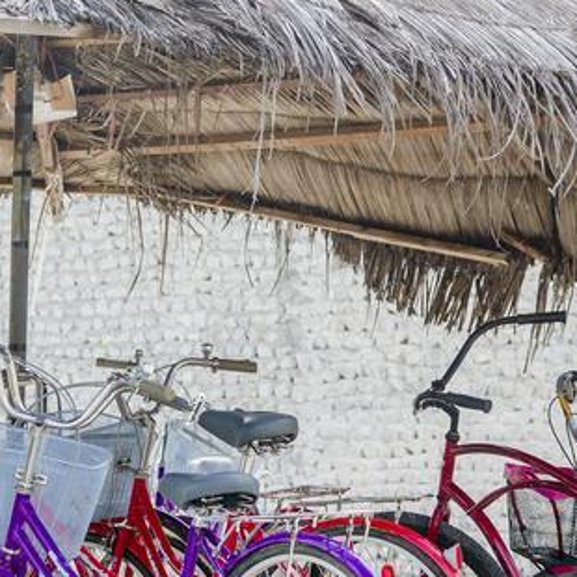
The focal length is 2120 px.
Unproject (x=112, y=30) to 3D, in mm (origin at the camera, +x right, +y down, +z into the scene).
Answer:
(-362, -533, 4416)

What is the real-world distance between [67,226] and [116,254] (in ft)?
1.12

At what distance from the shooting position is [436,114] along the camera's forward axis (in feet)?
19.3

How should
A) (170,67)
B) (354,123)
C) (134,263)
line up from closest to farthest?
(170,67) < (354,123) < (134,263)

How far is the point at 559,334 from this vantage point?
11.0 metres

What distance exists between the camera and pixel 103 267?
12.3m

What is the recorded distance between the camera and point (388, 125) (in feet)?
15.3

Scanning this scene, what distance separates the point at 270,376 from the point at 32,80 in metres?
6.56

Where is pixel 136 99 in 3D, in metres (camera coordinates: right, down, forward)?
(-0.47, -0.58, 6.58)

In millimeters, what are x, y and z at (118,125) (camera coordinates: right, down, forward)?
(-555, -533, 6996)

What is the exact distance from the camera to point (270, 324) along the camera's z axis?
11732mm

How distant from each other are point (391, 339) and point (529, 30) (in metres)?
6.32

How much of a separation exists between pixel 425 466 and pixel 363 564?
263 inches

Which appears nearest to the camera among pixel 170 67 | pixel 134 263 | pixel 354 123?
pixel 170 67

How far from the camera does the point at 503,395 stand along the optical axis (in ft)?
36.6

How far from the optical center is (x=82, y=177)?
7.61 m

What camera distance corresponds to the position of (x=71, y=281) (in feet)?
40.5

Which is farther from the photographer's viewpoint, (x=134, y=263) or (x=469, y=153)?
(x=134, y=263)

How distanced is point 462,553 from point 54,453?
133cm

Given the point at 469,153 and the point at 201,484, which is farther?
the point at 469,153

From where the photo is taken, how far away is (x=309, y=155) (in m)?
7.57

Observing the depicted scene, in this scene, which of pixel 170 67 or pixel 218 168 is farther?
pixel 218 168

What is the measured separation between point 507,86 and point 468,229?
2648 mm
